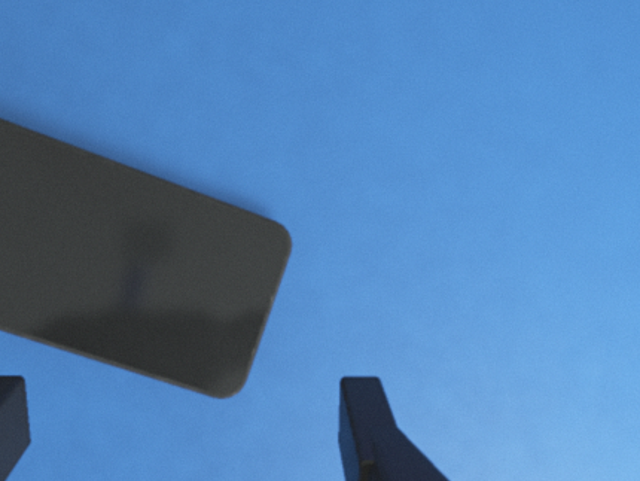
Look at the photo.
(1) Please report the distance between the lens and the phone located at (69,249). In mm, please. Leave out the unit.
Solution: 200
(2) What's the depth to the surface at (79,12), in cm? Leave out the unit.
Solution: 20.8
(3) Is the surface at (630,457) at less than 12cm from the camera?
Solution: no
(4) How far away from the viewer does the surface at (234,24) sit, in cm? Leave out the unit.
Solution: 22.4
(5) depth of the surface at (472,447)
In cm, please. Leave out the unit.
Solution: 25.1
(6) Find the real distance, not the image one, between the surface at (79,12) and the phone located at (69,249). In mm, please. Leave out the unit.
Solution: 87
